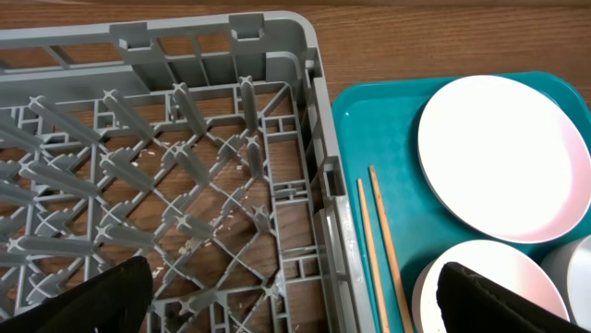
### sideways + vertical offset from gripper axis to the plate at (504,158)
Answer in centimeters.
Right 22.9 centimeters; down 6.4 centimeters.

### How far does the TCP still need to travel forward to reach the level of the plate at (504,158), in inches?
Approximately 9.0 inches.

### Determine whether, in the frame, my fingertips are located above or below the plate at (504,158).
Below.

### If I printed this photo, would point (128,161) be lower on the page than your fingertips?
No.

